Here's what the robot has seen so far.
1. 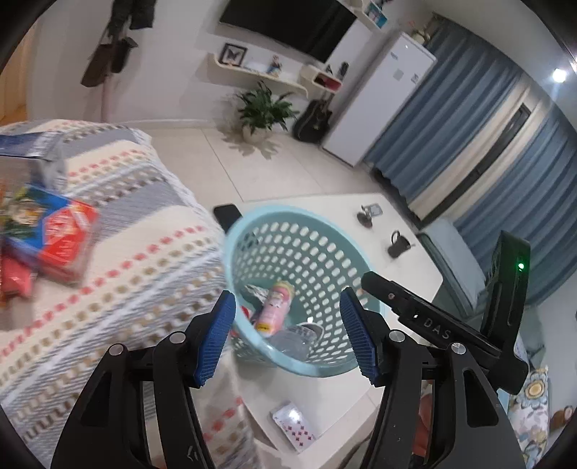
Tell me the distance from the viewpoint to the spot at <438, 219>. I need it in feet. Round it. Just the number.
5
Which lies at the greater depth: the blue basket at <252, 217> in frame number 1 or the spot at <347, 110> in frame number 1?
spot at <347, 110> in frame number 1
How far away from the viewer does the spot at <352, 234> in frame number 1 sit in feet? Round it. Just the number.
3
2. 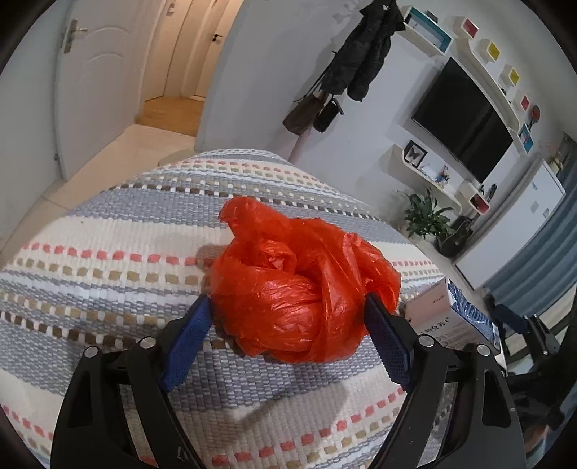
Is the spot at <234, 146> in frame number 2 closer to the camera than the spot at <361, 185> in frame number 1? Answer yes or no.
yes
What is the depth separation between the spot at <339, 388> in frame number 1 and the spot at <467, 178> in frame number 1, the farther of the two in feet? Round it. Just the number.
4
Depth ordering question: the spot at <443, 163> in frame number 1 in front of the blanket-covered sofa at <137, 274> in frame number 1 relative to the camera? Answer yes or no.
no
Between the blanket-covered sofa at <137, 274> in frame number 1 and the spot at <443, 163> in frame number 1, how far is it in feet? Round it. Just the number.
8
